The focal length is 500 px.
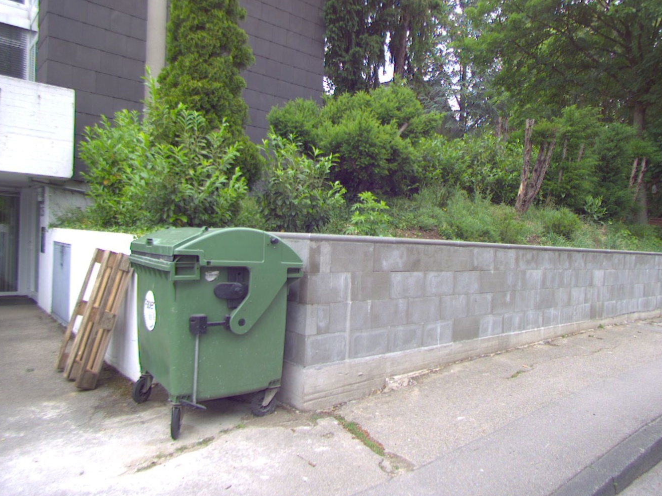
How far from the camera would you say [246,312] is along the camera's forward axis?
361cm

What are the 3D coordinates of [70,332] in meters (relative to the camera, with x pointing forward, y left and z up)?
(5.08, 2.63, -0.83)

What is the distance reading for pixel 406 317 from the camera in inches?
190

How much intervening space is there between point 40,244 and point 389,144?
20.8 feet

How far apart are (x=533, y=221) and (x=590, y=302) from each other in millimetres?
3331

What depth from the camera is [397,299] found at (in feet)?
15.5

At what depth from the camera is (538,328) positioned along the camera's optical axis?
6.43m

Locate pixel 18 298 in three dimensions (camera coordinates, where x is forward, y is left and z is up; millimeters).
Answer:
(9286, 5741, -900)

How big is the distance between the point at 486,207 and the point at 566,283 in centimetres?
296

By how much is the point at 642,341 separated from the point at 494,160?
6.71 m

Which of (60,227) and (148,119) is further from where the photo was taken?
(60,227)

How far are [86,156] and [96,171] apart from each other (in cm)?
79

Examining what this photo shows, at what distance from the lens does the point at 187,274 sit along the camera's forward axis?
3371 millimetres

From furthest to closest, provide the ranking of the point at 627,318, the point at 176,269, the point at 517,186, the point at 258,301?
the point at 517,186
the point at 627,318
the point at 258,301
the point at 176,269

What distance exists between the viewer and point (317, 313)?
13.5ft

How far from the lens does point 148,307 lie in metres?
3.98

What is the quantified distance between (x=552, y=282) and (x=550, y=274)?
0.13 m

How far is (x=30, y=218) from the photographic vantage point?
9.67 m

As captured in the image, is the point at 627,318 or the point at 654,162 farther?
the point at 654,162

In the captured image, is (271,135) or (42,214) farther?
(42,214)

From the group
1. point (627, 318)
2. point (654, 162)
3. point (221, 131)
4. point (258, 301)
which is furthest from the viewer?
point (654, 162)

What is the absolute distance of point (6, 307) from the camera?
8292 mm

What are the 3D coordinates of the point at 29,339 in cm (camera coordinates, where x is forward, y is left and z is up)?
(615, 367, -108)
